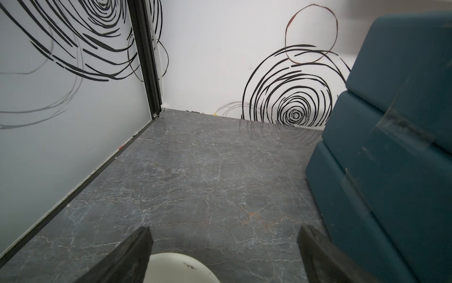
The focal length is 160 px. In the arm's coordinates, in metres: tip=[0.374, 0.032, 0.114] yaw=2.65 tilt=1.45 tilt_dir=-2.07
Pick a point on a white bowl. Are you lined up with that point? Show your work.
White bowl: pixel (181, 268)
Going straight down, the gripper lands: below the picture
Offset right in the picture ≈ -0.032 m
Offset up in the picture ≈ 0.004 m
Picture right, in the arm's axes = (cos(yaw), sin(yaw)) = (cos(2.65), sin(2.65)) = (-0.882, 0.472)
Picture up, in the arm's axes = (-sin(yaw), cos(yaw)) = (-0.472, -0.882)
Move = offset right * picture right + offset up * picture up = -0.032 * (-0.882, 0.472) + 0.004 * (-0.472, -0.882) = (0.026, -0.019) m
Target = tip + move = (0.374, 0.032) + (0.026, -0.019) = (0.400, 0.013) m
Length of the move = sqrt(0.026^2 + (-0.019)^2) = 0.032 m
Lined up (within 0.02 m)? 0.032 >= 0.02, so no
